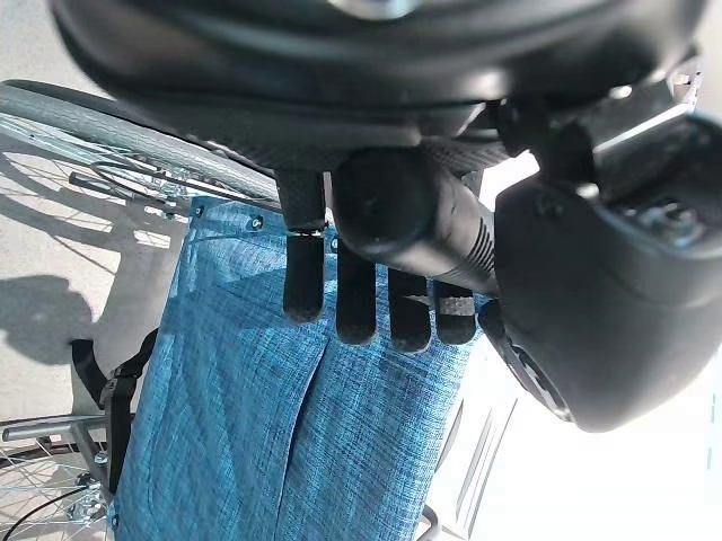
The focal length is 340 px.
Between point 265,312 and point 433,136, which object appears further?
point 265,312

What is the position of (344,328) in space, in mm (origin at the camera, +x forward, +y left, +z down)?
(127, 13, 18)

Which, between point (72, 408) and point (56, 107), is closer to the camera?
point (56, 107)

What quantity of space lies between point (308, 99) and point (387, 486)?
225 mm

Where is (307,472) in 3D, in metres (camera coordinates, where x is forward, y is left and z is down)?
(0.249, 0.052, 0.141)

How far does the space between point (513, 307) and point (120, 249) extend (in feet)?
2.741

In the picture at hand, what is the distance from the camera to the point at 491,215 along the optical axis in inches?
3.30

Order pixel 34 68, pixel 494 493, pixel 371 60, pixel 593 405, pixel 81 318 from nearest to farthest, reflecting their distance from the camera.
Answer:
1. pixel 371 60
2. pixel 593 405
3. pixel 34 68
4. pixel 81 318
5. pixel 494 493

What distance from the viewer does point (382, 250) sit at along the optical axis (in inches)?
2.50

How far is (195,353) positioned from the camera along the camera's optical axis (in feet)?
1.172

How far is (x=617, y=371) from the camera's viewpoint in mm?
62

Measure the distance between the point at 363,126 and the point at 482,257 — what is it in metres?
0.045

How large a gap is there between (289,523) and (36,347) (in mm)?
677

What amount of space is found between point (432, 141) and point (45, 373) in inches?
34.89

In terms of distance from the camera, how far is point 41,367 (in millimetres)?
631

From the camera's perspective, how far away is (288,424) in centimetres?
26.7

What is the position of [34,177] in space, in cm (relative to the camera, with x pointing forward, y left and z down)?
(57.3, 58.8, -17.5)

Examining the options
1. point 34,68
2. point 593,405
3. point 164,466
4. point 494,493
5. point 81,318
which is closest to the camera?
point 593,405

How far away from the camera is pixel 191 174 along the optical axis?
0.349 m

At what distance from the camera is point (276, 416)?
0.900 ft

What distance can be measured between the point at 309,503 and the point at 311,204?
0.754 ft

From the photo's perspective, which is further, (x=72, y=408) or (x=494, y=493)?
(x=494, y=493)

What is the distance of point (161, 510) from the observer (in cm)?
35.8
